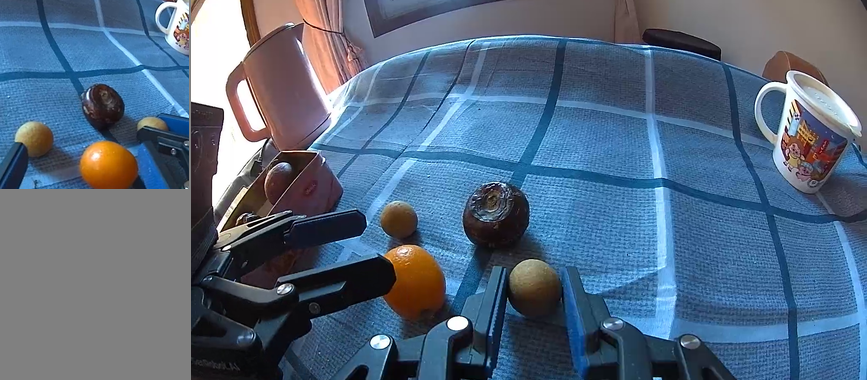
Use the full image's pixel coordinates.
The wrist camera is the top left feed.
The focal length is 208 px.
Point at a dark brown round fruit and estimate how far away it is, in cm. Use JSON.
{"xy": [103, 108], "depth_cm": 17.3}
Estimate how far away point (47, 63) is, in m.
0.23
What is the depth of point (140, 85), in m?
0.25
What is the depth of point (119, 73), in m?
0.25
